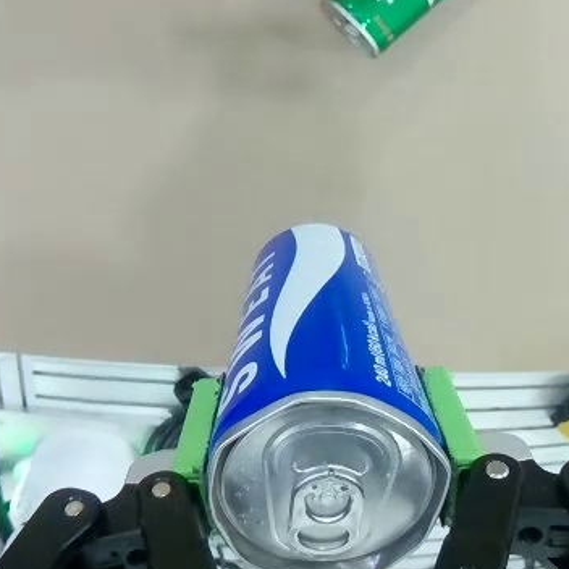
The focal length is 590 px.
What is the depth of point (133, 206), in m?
0.416
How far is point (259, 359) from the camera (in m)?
0.126
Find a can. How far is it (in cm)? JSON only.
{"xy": [327, 459], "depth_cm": 10.9}
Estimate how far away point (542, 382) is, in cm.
66.1
